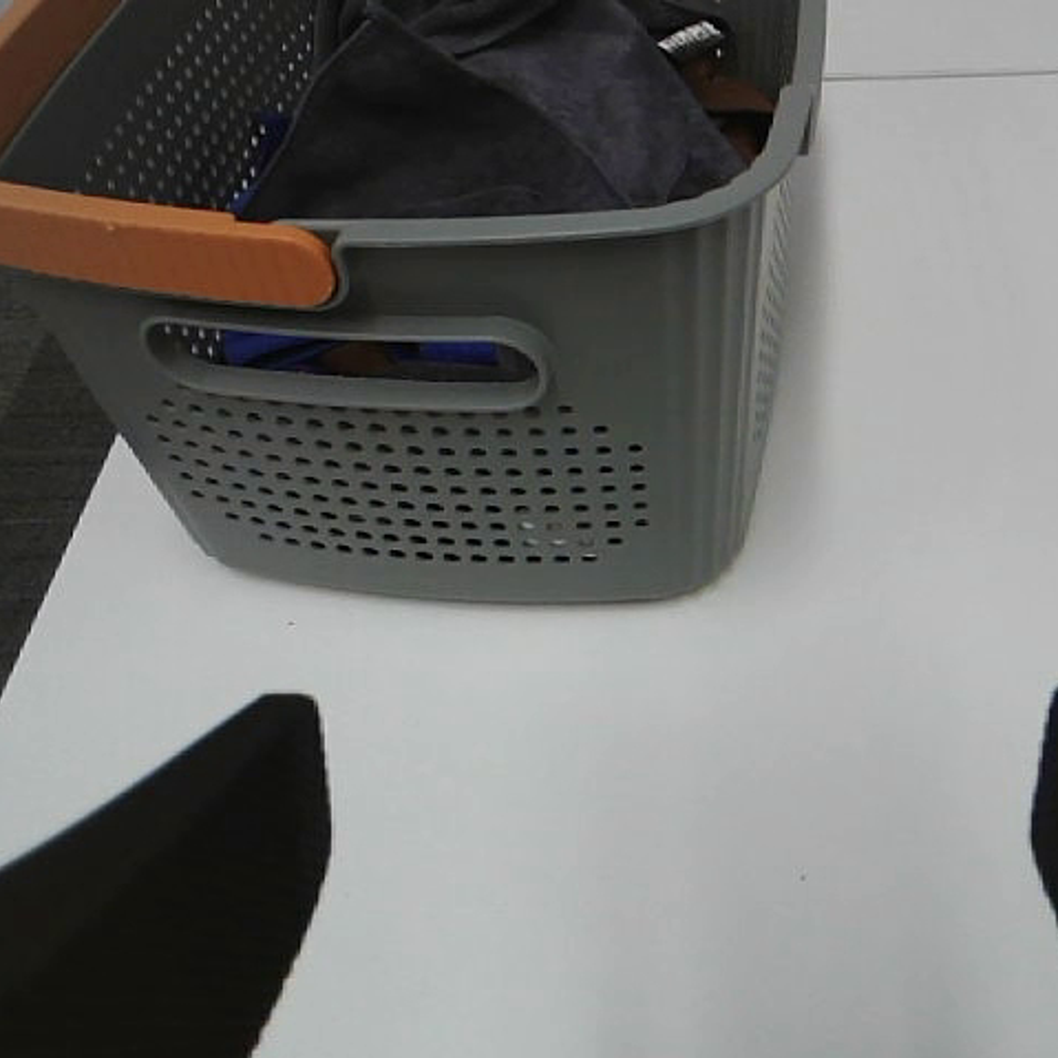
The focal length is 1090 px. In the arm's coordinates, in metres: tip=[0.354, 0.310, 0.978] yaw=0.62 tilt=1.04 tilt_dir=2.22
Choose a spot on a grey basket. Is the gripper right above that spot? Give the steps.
Grey basket: at (464, 487)
Where the gripper would land: below the image
Error right in the image ≈ -0.079 m
Error up in the image ≈ 0.183 m
Image right, in the arm's axes = (cos(yaw), sin(yaw)) = (cos(0.62), sin(0.62)) = (0.814, 0.581)
Image up, in the arm's axes = (-sin(yaw), cos(yaw)) = (-0.581, 0.814)
Move = error right · image right + error up · image up = -0.079 · (0.814, 0.581) + 0.183 · (-0.581, 0.814) = (-0.171, 0.103) m
New position = tip + move = (0.354, 0.310) + (-0.171, 0.103) = (0.183, 0.413) m
Distance to move = √((-0.171)² + 0.103²) = 0.200 m
Lined up (within 0.02 m)? 0.200 ≥ 0.02, so no
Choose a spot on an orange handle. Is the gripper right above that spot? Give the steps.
Orange handle: at (157, 239)
Where the gripper would land: below the image
Error right in the image ≈ -0.140 m
Error up in the image ≈ 0.181 m
Image right, in the arm's axes = (cos(yaw), sin(yaw)) = (cos(0.62), sin(0.62)) = (0.814, 0.581)
Image up, in the arm's axes = (-sin(yaw), cos(yaw)) = (-0.581, 0.814)
Move = error right · image right + error up · image up = -0.140 · (0.814, 0.581) + 0.181 · (-0.581, 0.814) = (-0.219, 0.066) m
New position = tip + move = (0.354, 0.310) + (-0.219, 0.066) = (0.135, 0.376) m
Distance to move = √((-0.219)² + 0.066²) = 0.229 m
Lined up (within 0.02 m)? 0.229 ≥ 0.02, so no
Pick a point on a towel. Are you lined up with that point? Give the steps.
Towel: at (511, 109)
Where the gripper would land: below the image
Error right in the image ≈ -0.075 m
Error up in the image ≈ 0.361 m
Image right, in the arm's axes = (cos(yaw), sin(yaw)) = (cos(0.62), sin(0.62)) = (0.814, 0.581)
Image up, in the arm's axes = (-sin(yaw), cos(yaw)) = (-0.581, 0.814)
Move = error right · image right + error up · image up = -0.075 · (0.814, 0.581) + 0.361 · (-0.581, 0.814) = (-0.271, 0.250) m
New position = tip + move = (0.354, 0.310) + (-0.271, 0.250) = (0.083, 0.560) m
Distance to move = √((-0.271)² + 0.250²) = 0.369 m
Lined up (within 0.02 m)? 0.369 ≥ 0.02, so no
